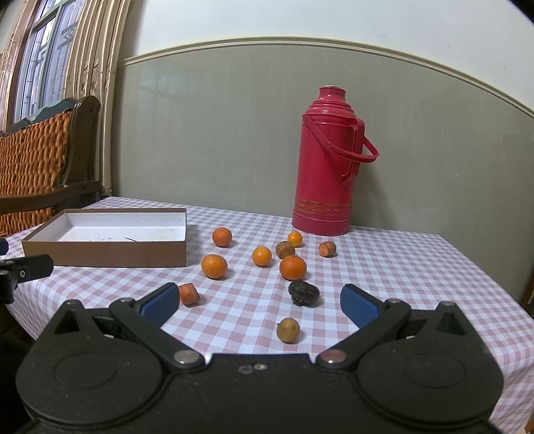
Real-world size check: the dark wrinkled fruit at column 304, row 294 or the small yellow-brown fruit at column 288, row 330, which is smaller?
a: the small yellow-brown fruit
b: the dark wrinkled fruit
a
In image coordinates, must the shallow brown box at column 73, row 228 move up or down to reach the dark wrinkled fruit at column 304, row 294?
a: down
b: up
a
Which way along the image's horizontal axis does the shallow brown box at column 73, row 228 need to go to meet the small yellow-brown fruit at column 288, row 330? Pick left or right.
a: right
b: left
a
Image-space vertical direction of the shallow brown box at column 73, row 228 relative to the small yellow-brown fruit at column 288, row 330: up or down?
a: up
b: down
a
To end up at the shallow brown box at column 73, row 228, should the dark wrinkled fruit at column 304, row 294 be nudged left or right?
a: right
b: left
b
Seen from the camera, does the dark wrinkled fruit at column 304, row 294 appear farther or closer than the shallow brown box at column 73, row 228?
a: closer
b: farther
a
Seen from the camera, does the small yellow-brown fruit at column 288, row 330 have to move closer or farther to get over to the shallow brown box at column 73, row 228?
a: farther
b: closer
a
